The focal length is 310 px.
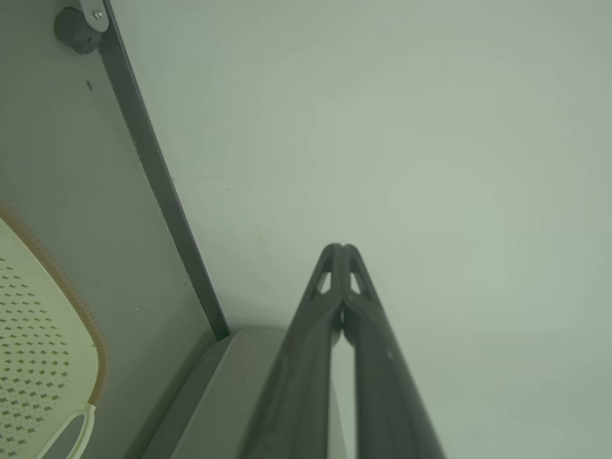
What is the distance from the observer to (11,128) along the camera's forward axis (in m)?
0.46

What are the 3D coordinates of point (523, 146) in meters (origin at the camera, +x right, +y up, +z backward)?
(0.373, 0.143, -0.496)

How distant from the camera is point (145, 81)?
1.953 ft

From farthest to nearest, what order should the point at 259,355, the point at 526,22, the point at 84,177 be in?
the point at 259,355 → the point at 84,177 → the point at 526,22

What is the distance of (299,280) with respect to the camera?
736mm

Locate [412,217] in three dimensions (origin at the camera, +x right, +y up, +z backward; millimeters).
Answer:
(216, 24, -607)

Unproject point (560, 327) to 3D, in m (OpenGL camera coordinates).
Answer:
(0.577, -0.223, -0.623)

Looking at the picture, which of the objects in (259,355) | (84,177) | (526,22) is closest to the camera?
(526,22)

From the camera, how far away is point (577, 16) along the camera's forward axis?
39.7 cm

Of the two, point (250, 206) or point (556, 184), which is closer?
point (556, 184)

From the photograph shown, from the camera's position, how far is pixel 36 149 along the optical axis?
19.14 inches

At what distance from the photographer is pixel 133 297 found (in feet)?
2.12

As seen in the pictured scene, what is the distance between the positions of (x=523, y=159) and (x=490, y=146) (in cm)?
6.2

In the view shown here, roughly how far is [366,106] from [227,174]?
30.2cm

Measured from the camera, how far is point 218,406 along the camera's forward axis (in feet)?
2.07

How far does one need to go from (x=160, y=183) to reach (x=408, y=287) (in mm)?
585

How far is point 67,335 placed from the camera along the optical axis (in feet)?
1.28

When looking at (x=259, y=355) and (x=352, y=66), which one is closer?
(x=352, y=66)

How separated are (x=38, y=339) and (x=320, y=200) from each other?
0.48 metres

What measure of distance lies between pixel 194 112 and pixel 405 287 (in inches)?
22.14

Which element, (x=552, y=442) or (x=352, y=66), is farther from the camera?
(x=552, y=442)

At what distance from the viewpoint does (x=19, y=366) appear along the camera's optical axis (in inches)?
16.03

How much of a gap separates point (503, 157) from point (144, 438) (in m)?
0.89
